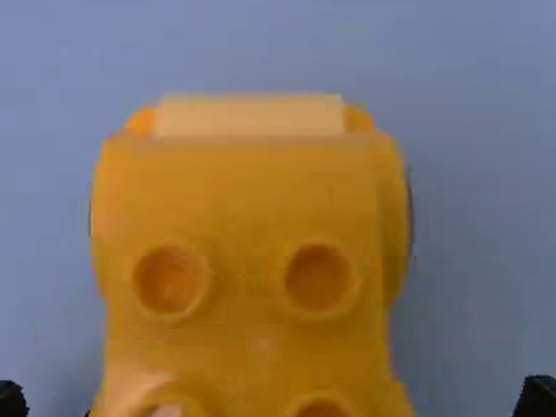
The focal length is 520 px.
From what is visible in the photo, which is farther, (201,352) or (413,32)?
(413,32)

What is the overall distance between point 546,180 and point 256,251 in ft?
0.30

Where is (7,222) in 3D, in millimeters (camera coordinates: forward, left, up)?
(124, 66, -3)

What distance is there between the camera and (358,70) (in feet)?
0.44

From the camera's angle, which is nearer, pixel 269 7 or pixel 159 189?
pixel 159 189

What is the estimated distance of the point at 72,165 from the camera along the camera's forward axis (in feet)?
0.42

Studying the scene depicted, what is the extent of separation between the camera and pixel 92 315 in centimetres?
11.9

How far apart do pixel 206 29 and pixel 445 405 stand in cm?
11.2

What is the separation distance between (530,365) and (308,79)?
8.8 cm

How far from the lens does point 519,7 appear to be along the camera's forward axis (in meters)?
0.14

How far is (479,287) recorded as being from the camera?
12.4cm

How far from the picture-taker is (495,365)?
0.391 feet

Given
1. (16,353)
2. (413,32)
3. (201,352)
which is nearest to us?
(201,352)

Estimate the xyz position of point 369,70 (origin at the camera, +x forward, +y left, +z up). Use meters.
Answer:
(0.136, -0.024, 0.036)

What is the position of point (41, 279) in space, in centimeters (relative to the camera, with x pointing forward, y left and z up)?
(12.1, 5.6, -1.7)

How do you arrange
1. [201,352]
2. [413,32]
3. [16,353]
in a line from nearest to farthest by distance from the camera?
[201,352] < [16,353] < [413,32]

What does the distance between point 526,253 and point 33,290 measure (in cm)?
11.9

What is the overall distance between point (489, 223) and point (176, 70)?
8.8 cm

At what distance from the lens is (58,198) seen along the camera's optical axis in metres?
0.13

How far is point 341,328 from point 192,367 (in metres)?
0.02

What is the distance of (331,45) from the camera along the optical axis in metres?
0.14

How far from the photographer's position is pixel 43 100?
13.1 cm

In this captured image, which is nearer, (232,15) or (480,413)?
(480,413)
